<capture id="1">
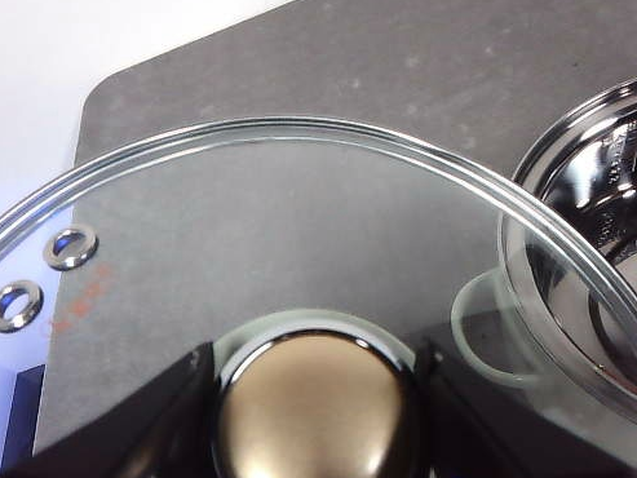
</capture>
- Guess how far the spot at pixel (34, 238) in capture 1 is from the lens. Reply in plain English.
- The depth of the spot at pixel (34, 238) in capture 1 is 7.9 inches.
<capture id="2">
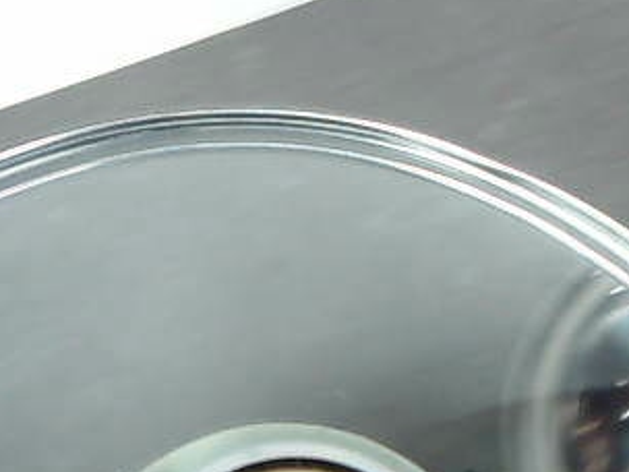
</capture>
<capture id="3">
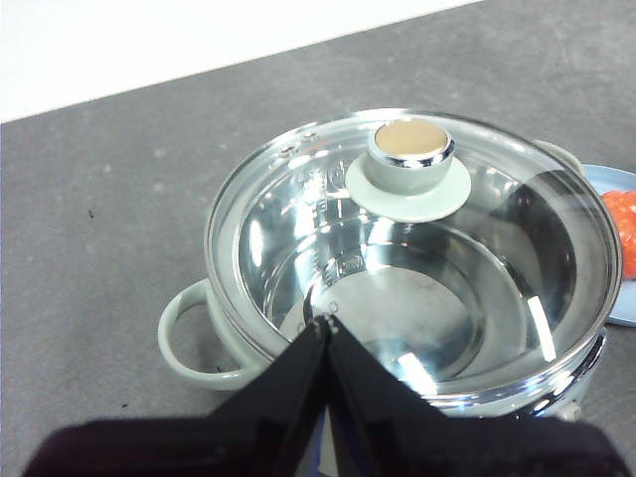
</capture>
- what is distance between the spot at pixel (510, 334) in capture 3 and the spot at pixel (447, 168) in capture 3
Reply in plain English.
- The actual distance between the spot at pixel (510, 334) in capture 3 and the spot at pixel (447, 168) in capture 3 is close to 5.7 inches.
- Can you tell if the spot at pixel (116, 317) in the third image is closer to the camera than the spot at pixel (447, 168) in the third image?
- No.
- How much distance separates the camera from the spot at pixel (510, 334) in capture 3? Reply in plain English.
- The estimated depth of the spot at pixel (510, 334) in capture 3 from the camera is 12.4 inches.
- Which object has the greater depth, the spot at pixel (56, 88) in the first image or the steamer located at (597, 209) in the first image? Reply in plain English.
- Out of the spot at pixel (56, 88) in the first image and the steamer located at (597, 209) in the first image, the one further from the camera is the spot at pixel (56, 88) in the first image.
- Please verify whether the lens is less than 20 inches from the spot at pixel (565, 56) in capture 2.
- No.
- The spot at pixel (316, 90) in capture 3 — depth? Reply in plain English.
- Along the camera's viewing axis, the spot at pixel (316, 90) in capture 3 is 27.5 inches out.
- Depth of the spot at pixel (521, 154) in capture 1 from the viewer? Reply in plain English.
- The spot at pixel (521, 154) in capture 1 has a depth from the camera of 21.6 inches.
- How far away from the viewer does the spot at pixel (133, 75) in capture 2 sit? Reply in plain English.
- The depth of the spot at pixel (133, 75) in capture 2 is 33.6 inches.
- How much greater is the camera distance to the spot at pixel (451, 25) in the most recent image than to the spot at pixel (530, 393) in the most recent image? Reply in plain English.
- From the viewpoint, the spot at pixel (451, 25) in the most recent image is farther than the spot at pixel (530, 393) in the most recent image by approximately 25.6 inches.
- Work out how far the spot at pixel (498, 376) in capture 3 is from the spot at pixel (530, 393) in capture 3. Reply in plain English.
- As the crow flies, the spot at pixel (498, 376) in capture 3 to the spot at pixel (530, 393) in capture 3 is 0.6 inches.
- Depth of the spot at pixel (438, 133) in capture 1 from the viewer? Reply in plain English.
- Along the camera's viewing axis, the spot at pixel (438, 133) in capture 1 is 23.5 inches out.
